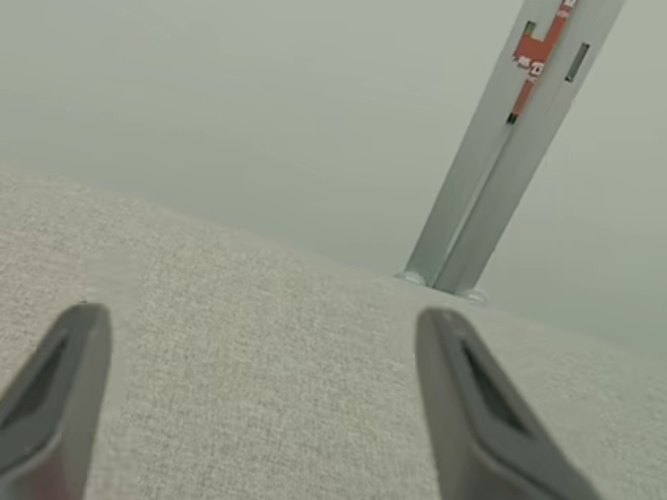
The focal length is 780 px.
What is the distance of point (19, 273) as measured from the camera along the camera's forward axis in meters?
0.337

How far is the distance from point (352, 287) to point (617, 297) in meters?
0.477

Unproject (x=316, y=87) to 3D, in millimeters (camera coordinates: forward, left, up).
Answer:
(725, 18, 151)

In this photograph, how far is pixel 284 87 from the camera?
2.374 ft

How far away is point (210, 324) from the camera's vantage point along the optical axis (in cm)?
35.1

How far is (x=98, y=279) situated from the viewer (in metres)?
0.353

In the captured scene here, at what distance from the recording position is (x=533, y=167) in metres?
0.769

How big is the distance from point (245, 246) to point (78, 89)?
360 mm

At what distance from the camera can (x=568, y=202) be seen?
78.6 cm

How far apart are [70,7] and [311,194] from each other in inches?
11.23

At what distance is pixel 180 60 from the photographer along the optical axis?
2.325ft

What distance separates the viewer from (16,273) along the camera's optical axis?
0.336 meters

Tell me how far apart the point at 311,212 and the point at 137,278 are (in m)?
0.420

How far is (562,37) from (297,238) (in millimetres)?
303

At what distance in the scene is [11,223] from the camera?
0.380 m

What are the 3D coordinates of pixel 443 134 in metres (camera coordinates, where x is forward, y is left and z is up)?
(0.749, -0.101, 0.108)

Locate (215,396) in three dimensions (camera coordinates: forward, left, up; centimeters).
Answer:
(30.5, 4.8, -5.9)

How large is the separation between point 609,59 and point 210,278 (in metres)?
0.491
